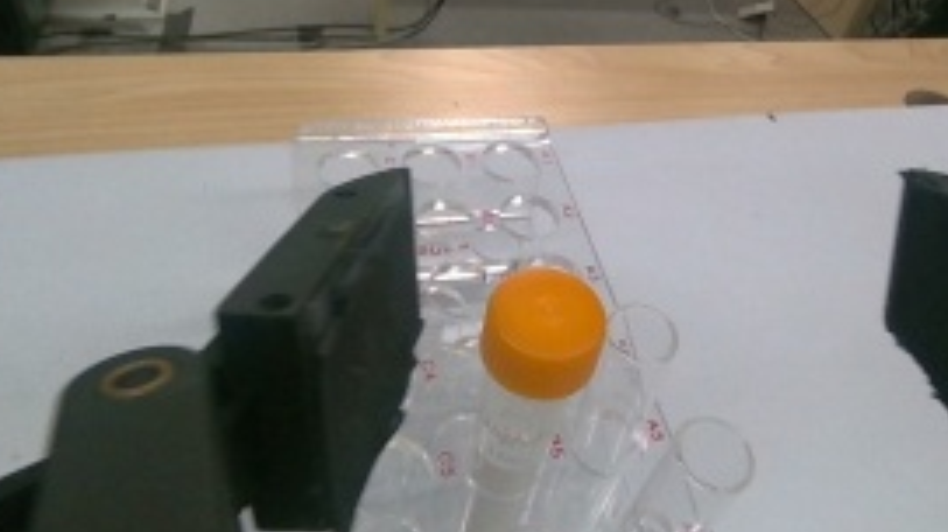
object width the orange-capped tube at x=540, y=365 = 2.0cm
